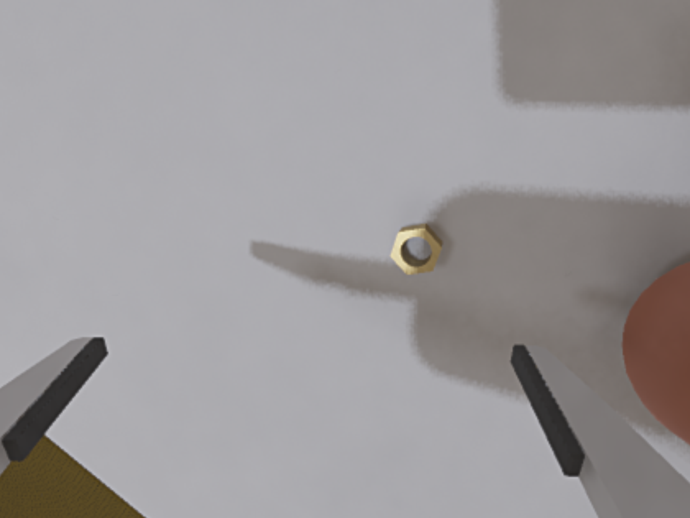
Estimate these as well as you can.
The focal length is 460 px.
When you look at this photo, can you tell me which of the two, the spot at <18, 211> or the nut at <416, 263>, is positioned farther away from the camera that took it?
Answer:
The spot at <18, 211>.
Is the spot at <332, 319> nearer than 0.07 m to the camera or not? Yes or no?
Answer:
No.
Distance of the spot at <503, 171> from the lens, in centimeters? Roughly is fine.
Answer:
12 cm.
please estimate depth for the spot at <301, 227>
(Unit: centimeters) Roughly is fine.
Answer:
14 cm.
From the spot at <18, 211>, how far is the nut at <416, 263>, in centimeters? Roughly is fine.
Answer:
15 cm.
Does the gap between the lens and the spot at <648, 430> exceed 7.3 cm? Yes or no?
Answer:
Yes.
